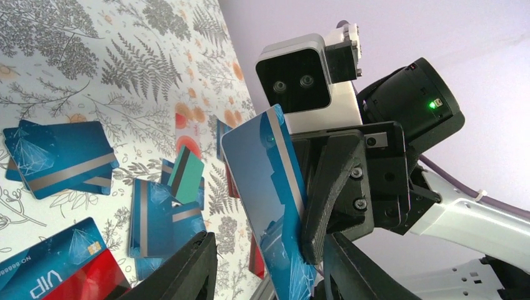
Query: In the frame, is the glossy blue credit card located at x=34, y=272 left or right of the gripper jaws?
Result: left
Query: The glossy blue credit card doesn't move. Which direction in the frame, up or down, does the floral cloth located at x=124, y=62 have to travel to reach it?
Result: down
Query: To sit in the horizontal centre of the image, should the floral cloth located at x=124, y=62 move right or left?
Result: right
Query: Imagine the robot picked up the glossy blue credit card and placed it at the floral cloth located at x=124, y=62. Would it have moved the object closer to the camera or farther from the camera?
Result: farther
